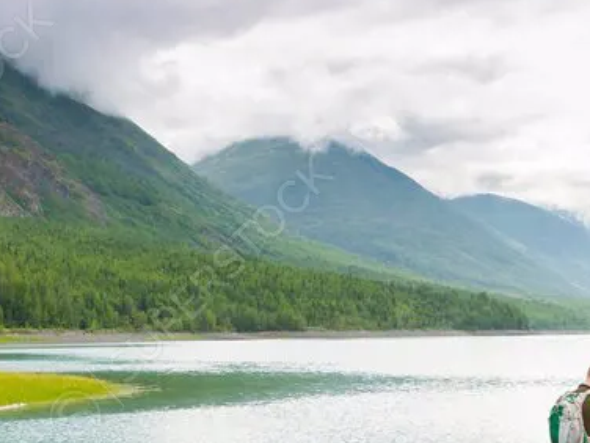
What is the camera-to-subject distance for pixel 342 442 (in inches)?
1969

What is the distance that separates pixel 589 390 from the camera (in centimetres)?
1492

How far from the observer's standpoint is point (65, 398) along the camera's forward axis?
7113cm

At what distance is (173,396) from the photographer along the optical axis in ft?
247
